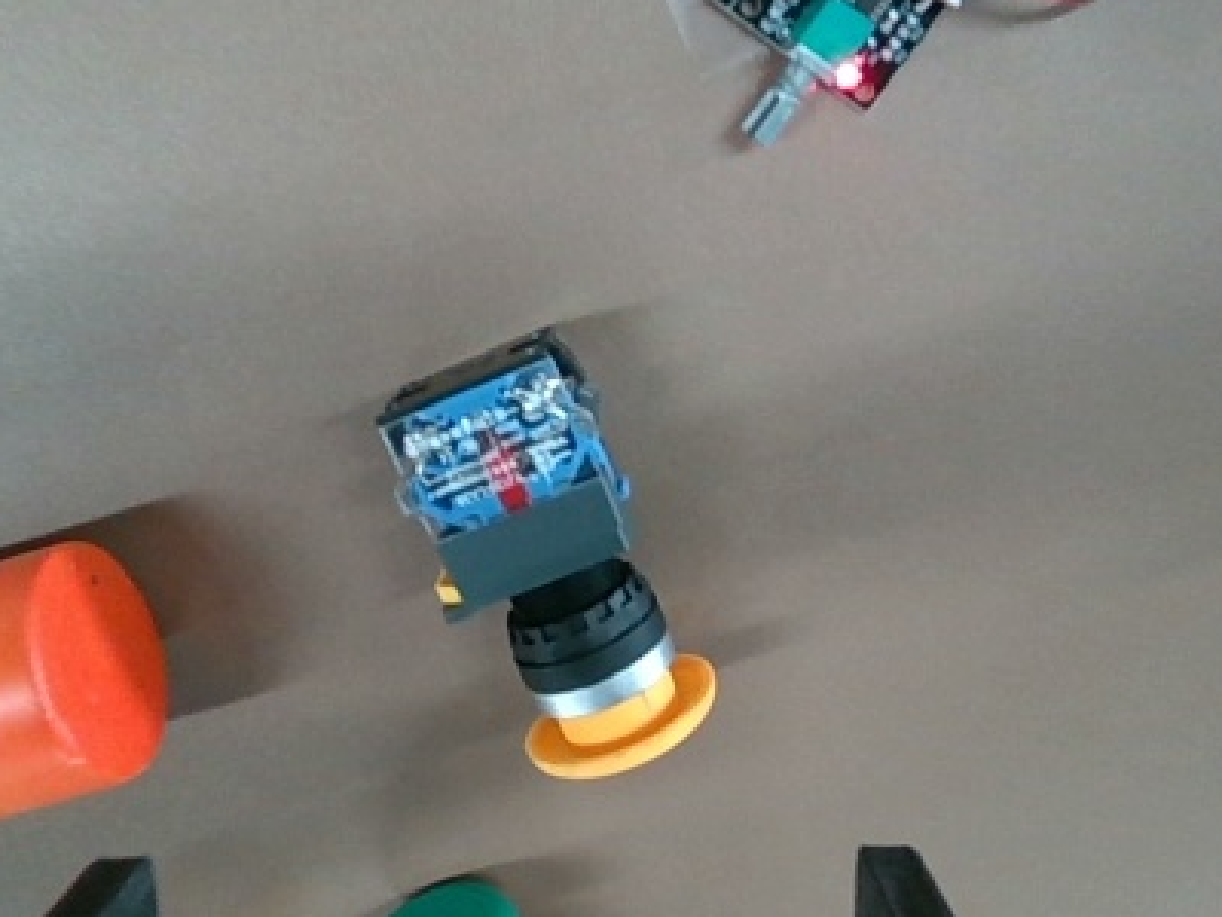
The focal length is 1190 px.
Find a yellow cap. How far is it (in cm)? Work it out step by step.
Position in the image: (603, 744)
Opposite edges: (537, 766), (715, 685)
Apparent span = sqrt((715 - 537)^2 + (766 - 685)^2) = 196 px
True span: about 3.7 cm
Depth = focal length * true span / apparent span = 1190 * 3.7 / 196 = 22.5 cm
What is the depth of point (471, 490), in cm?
20.5
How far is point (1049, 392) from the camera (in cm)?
23.0
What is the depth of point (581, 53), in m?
0.211
